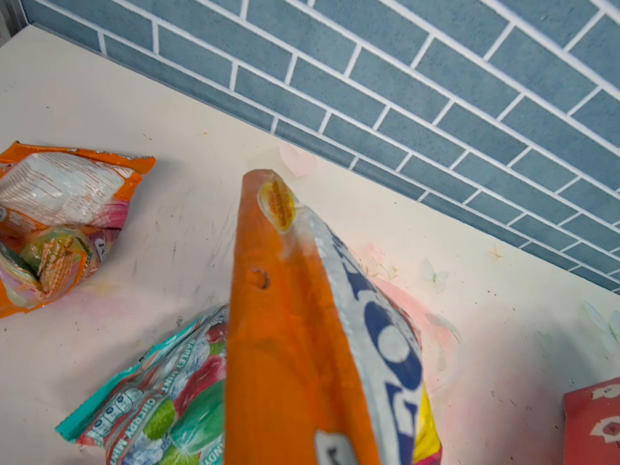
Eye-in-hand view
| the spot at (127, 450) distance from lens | 17.9 cm |
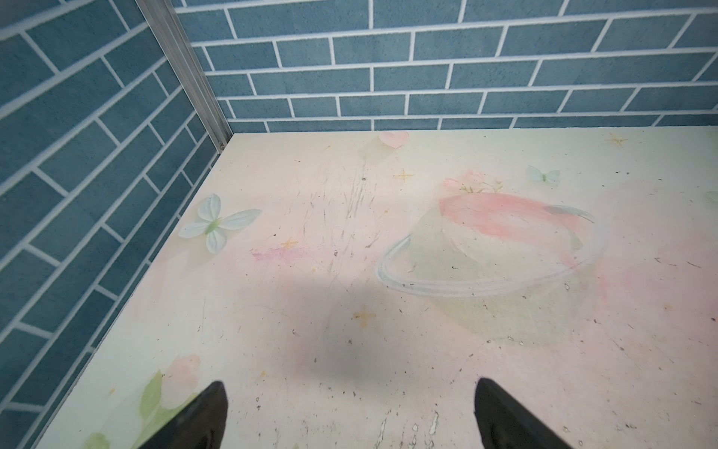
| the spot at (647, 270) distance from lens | 26.7 cm |
